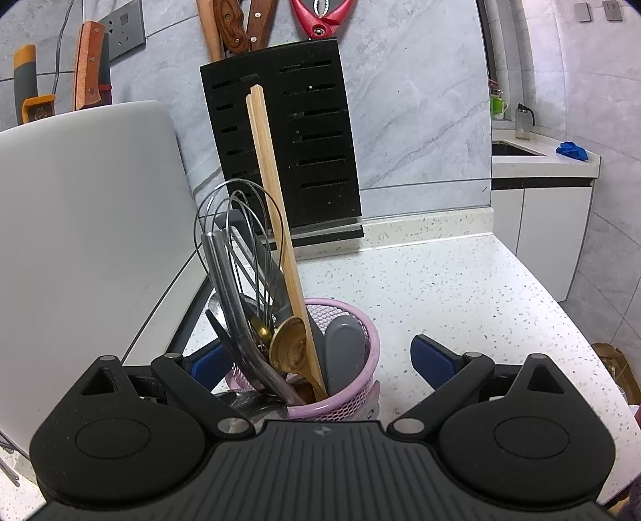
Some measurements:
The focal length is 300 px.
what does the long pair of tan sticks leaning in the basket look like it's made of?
it looks like it's made of wood.
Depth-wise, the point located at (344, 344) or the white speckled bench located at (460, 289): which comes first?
point located at (344, 344)
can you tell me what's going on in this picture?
a black gripper with blue pads is in front of a speckled kitchen counter, where a basket of cooking utensils stands near a black slotted holder.
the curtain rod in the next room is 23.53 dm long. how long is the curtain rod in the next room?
the curtain rod is 23.53 dm long.
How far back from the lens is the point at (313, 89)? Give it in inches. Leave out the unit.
11.0
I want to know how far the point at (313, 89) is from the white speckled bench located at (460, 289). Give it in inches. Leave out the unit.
10.8
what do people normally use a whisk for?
beating eggs or mixing batter
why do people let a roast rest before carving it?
resting helps the meat hold on to its juices when it's cut.
